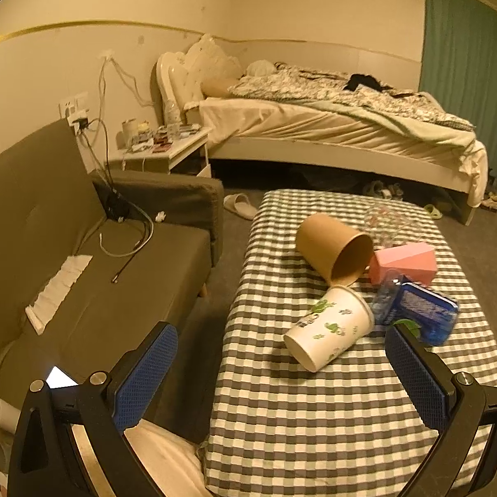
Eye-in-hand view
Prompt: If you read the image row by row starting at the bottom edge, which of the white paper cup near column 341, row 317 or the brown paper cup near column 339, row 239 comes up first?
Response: the white paper cup

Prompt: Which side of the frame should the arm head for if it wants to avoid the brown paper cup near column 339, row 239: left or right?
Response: left

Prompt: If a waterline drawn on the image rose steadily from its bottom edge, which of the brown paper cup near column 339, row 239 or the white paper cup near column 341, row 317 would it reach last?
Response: the brown paper cup

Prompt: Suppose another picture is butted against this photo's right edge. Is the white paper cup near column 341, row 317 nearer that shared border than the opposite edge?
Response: yes

